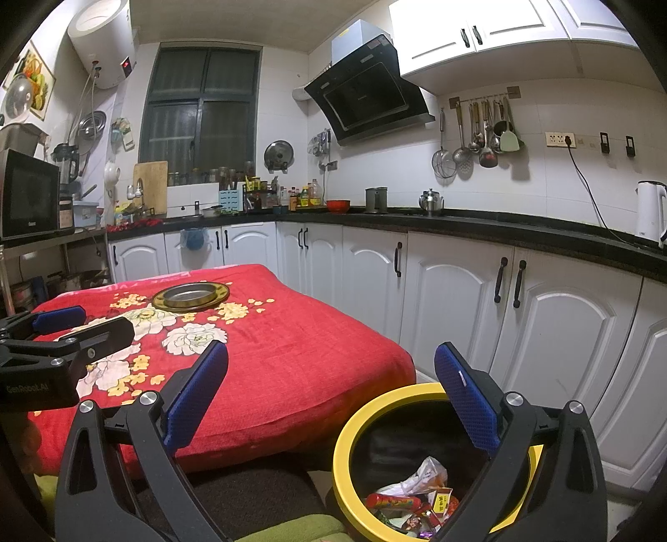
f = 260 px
Of the black countertop located at [480, 227] and the crumpled pale plastic wrapper located at [421, 475], which one is farther from the camera?
[A] the black countertop [B] the crumpled pale plastic wrapper
Answer:
A
Tell me how far into the scene the black liner located at [390, 445] sits, measured from the camera.
[A] 34.1 centimetres [B] 63.7 centimetres
Answer:
A
Of the two, pixel [358, 420] and pixel [219, 79], which one is farther back?
[A] pixel [219, 79] [B] pixel [358, 420]
Answer:
A
